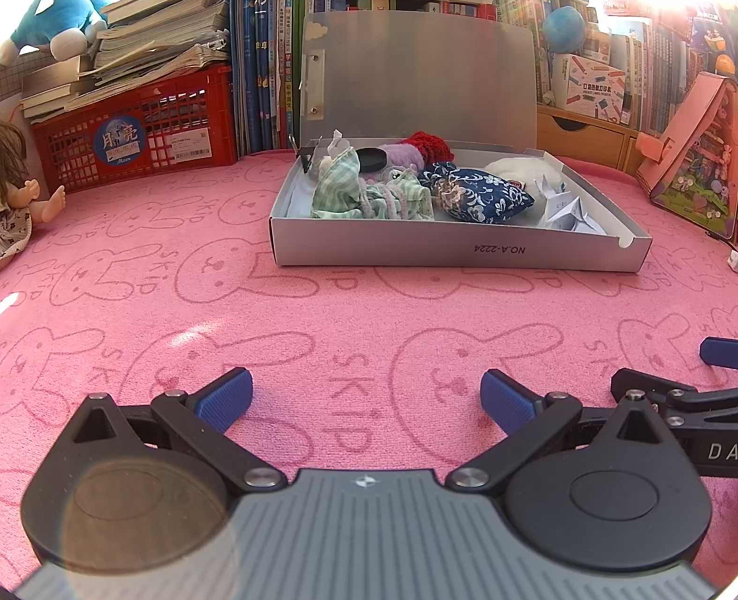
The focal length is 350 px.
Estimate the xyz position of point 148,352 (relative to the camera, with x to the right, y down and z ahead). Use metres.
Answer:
(-0.122, 0.030, 0.167)

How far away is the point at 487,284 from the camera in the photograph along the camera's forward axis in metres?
0.22

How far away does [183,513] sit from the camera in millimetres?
46

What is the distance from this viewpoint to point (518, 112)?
0.39 m

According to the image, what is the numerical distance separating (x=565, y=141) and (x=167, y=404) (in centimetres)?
57.5

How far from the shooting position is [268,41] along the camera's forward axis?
34.8cm

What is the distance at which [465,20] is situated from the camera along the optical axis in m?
0.35

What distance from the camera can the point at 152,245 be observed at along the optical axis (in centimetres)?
25.8

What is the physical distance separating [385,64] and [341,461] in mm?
444

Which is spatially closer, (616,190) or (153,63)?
(153,63)

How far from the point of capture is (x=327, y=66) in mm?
376

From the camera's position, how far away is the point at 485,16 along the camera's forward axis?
34.5 cm

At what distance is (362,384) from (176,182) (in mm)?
380

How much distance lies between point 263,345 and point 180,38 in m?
0.41

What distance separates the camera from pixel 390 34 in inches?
14.30

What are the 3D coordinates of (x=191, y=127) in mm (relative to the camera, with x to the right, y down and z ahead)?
(-241, -232, 391)

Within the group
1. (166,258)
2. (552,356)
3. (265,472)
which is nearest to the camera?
(265,472)

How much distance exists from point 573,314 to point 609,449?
159mm

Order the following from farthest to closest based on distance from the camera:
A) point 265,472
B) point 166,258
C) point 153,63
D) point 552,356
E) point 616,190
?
point 616,190
point 153,63
point 166,258
point 552,356
point 265,472

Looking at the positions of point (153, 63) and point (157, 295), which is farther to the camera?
point (153, 63)

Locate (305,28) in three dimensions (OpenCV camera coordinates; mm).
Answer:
(-83, -352, 354)

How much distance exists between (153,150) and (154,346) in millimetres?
383

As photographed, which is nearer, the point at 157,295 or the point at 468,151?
the point at 157,295
